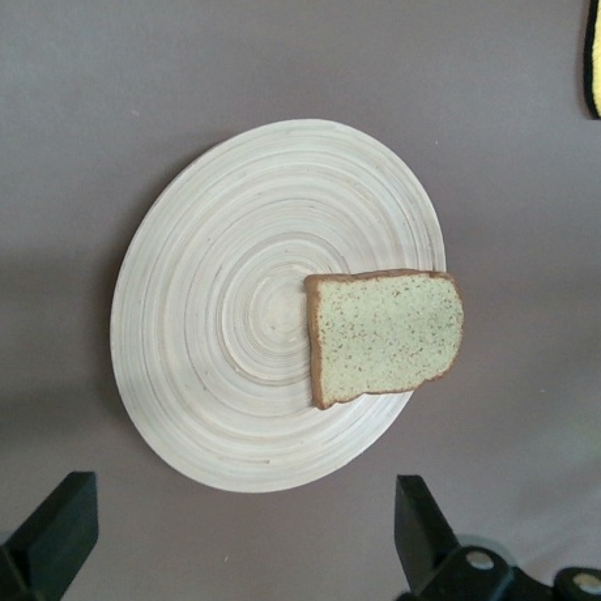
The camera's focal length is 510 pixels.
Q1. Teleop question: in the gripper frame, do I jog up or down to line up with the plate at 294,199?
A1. up

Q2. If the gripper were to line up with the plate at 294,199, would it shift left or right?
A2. right

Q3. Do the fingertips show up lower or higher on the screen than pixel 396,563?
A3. higher

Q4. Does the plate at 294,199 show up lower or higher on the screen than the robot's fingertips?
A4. higher

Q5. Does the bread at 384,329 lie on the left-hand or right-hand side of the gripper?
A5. right

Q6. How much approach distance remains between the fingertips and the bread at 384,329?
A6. 10.9 inches

